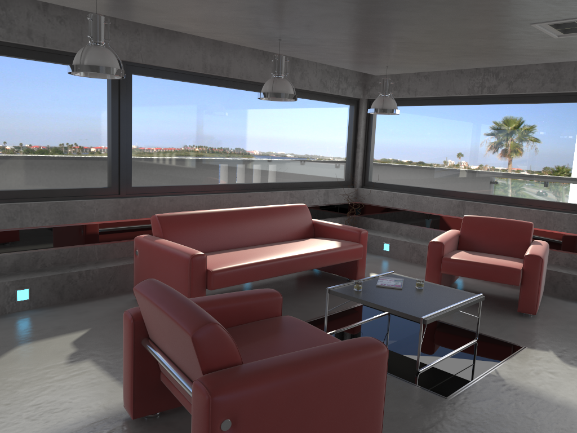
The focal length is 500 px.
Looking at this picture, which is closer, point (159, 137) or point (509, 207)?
point (159, 137)

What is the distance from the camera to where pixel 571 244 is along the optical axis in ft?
20.5

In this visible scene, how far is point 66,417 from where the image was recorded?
295 centimetres

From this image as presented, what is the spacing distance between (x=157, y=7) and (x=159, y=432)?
9.85 ft

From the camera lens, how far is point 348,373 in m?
2.41

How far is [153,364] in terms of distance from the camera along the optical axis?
2.91 meters

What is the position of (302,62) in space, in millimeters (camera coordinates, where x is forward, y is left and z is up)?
(7217, -208, 2226)

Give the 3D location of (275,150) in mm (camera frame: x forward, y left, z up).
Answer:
(7279, 193, 956)

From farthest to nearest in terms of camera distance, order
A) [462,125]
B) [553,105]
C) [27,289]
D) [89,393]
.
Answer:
[462,125]
[553,105]
[27,289]
[89,393]

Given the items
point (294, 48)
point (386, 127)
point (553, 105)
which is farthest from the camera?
point (386, 127)

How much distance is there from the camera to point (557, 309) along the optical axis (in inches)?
217

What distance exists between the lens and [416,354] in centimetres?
411

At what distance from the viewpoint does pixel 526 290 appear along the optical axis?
16.9 feet

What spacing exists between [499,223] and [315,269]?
93.4 inches

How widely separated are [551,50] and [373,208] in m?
4.05

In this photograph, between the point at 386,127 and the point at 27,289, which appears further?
the point at 386,127

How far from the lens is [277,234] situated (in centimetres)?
608

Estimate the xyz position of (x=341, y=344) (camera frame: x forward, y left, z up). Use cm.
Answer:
(252, -27, -64)

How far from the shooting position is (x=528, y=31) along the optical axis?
400 cm

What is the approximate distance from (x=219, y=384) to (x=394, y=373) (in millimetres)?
2060

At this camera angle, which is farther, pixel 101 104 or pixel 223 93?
pixel 223 93

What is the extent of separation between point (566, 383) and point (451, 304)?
98 cm

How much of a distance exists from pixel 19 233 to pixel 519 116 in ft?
20.4
